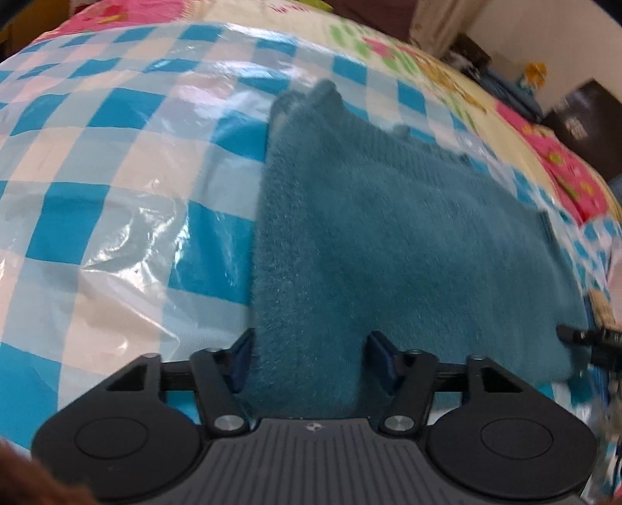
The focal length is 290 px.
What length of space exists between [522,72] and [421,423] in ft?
7.264

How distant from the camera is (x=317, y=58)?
0.329m

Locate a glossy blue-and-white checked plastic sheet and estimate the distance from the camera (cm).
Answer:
(117, 202), 14.5 cm

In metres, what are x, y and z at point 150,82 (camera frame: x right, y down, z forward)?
(-0.156, -0.179, 0.202)

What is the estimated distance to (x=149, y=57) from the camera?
0.769ft

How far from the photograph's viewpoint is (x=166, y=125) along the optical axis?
18.3cm

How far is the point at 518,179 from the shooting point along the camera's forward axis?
483 mm

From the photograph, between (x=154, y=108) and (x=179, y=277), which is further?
(x=154, y=108)

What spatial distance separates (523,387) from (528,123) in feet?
4.351

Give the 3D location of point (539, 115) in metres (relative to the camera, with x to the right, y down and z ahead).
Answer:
(1.266, -0.877, 1.086)

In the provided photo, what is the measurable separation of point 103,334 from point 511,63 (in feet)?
7.943

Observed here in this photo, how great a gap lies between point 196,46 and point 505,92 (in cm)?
157.0

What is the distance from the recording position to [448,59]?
1.404 m

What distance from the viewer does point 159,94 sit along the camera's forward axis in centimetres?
19.7

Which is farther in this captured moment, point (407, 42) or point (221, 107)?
point (407, 42)

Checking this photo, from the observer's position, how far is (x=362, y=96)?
341 mm

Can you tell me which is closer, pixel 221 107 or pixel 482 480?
pixel 482 480

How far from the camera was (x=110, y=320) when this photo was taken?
0.399 ft
